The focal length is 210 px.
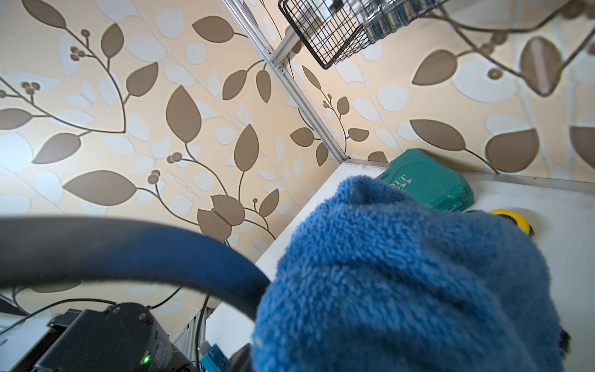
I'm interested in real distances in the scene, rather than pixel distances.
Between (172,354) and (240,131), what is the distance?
621 mm

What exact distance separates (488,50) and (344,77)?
295 millimetres

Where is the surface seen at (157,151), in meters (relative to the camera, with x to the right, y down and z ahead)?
(-0.449, -0.089, 0.644)

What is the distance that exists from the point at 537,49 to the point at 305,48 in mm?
460

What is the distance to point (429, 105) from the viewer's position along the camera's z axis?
403 millimetres

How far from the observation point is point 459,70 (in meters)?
0.324

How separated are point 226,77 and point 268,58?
0.500ft

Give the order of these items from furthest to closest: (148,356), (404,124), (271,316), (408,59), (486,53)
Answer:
(404,124) > (408,59) > (486,53) > (148,356) > (271,316)

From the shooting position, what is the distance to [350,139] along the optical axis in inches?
28.49

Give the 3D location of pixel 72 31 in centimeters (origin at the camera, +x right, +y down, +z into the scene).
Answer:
(-59.4, -36.2, 53.7)

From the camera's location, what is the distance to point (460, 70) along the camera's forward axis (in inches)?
12.70

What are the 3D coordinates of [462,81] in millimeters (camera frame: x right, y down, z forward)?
(255, -149, 332)

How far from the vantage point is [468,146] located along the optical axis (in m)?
0.401

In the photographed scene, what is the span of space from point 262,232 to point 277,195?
0.148 meters

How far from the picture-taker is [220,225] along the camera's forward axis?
29.54 inches

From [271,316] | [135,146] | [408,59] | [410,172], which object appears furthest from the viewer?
[135,146]

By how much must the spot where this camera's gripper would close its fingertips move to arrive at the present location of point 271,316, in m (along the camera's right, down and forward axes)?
(-0.009, -0.016, -0.038)

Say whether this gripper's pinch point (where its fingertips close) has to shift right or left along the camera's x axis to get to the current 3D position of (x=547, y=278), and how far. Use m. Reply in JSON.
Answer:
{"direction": "right", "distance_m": 0.079}

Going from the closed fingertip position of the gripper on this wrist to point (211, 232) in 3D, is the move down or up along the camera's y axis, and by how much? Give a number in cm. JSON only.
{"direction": "down", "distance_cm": 11.8}

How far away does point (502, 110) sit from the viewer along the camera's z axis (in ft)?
1.047

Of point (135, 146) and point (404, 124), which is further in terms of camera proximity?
point (135, 146)

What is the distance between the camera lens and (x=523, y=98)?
290 mm

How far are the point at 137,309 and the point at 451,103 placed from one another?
0.503 metres

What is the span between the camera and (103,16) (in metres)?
0.555

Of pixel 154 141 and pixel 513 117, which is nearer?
pixel 513 117

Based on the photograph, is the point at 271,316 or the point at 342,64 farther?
the point at 342,64

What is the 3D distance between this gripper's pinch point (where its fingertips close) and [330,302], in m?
0.046
